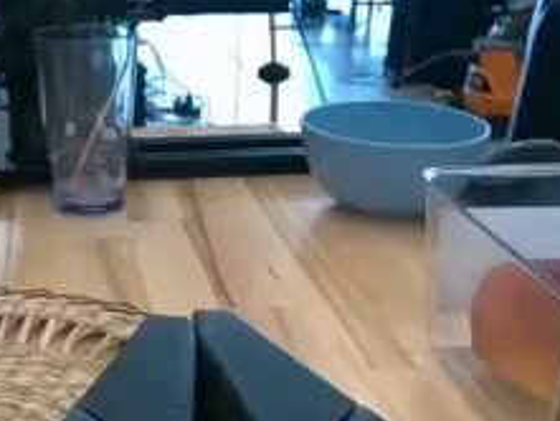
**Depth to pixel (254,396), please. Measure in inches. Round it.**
Approximately 3 in.

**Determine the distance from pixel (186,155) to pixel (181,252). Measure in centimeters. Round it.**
Approximately 19 cm.

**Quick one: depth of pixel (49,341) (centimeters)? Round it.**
Approximately 46 cm.

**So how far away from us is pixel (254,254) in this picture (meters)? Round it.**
Approximately 0.61 m.

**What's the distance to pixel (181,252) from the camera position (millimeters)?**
Approximately 602 mm.

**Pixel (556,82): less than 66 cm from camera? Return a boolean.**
False

